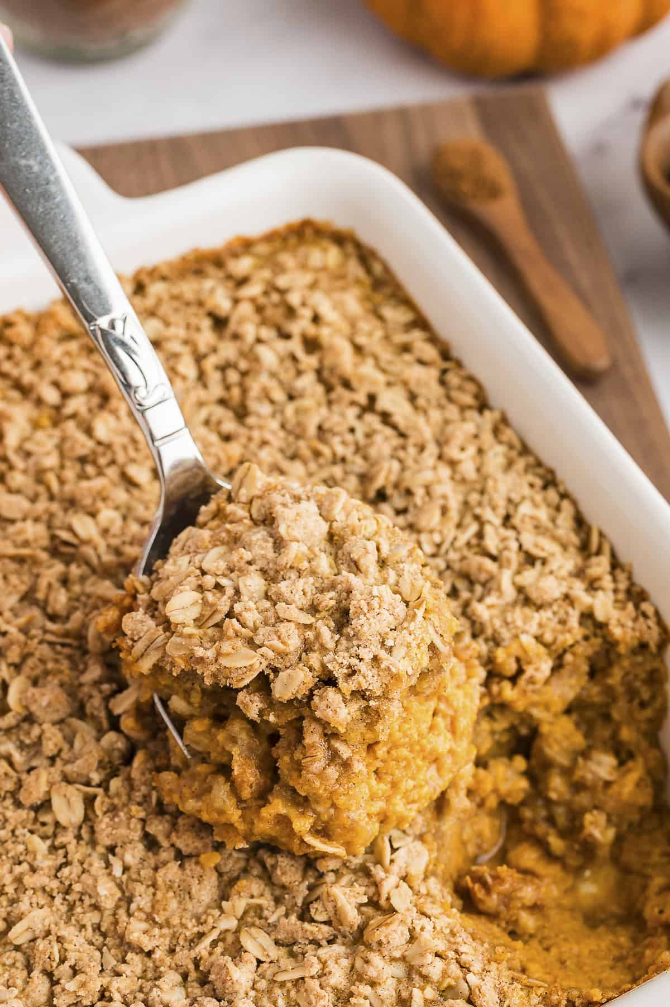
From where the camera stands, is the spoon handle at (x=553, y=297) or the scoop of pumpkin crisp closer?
The scoop of pumpkin crisp.
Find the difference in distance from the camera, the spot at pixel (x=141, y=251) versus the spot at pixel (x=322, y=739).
About 7.5 centimeters.
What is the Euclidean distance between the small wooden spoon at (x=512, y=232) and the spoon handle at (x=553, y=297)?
About 2.4 centimeters.
